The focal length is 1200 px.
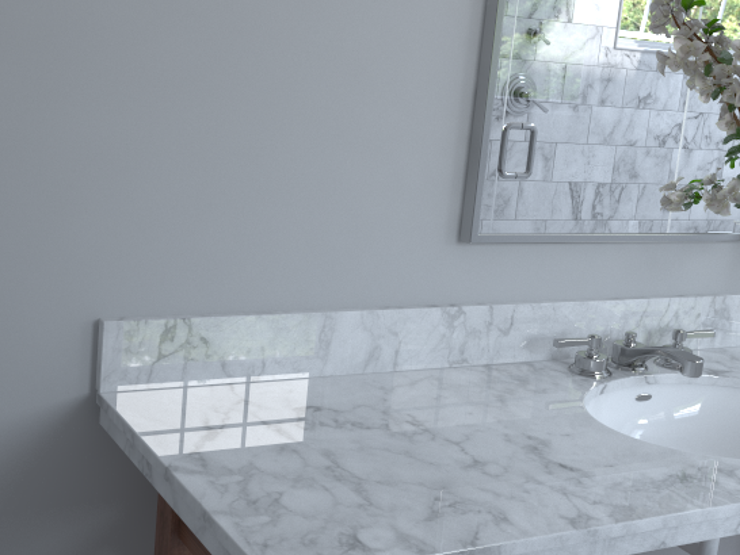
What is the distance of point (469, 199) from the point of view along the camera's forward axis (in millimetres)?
2022

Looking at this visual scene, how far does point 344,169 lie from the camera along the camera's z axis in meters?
1.91

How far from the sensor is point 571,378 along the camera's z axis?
6.84 ft

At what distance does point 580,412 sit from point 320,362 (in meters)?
0.43

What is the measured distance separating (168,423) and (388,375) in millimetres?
442

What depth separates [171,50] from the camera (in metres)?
1.73

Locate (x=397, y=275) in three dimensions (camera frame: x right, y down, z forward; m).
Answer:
(0.05, 0.00, 2.01)

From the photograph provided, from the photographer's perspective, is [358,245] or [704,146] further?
[704,146]

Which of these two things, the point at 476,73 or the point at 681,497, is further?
the point at 476,73

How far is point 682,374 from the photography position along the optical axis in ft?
6.73

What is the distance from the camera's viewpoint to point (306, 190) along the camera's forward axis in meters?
1.89

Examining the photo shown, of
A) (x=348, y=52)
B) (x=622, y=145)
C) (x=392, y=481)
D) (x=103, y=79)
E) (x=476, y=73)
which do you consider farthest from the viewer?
(x=622, y=145)

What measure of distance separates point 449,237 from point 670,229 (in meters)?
0.48

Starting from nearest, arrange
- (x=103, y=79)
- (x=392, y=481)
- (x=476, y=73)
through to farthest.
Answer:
1. (x=392, y=481)
2. (x=103, y=79)
3. (x=476, y=73)

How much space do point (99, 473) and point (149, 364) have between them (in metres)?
0.18

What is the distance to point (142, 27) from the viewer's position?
5.59 ft

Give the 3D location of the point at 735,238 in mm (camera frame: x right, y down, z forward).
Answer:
(716, -76, 2327)

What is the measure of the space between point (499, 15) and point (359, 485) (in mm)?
836

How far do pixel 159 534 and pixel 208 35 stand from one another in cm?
75

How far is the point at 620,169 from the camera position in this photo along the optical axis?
2149 mm

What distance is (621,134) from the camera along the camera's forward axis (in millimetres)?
2131

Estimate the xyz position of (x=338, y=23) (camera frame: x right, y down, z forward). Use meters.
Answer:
(-0.05, -0.39, 1.85)

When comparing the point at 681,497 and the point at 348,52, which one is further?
the point at 348,52
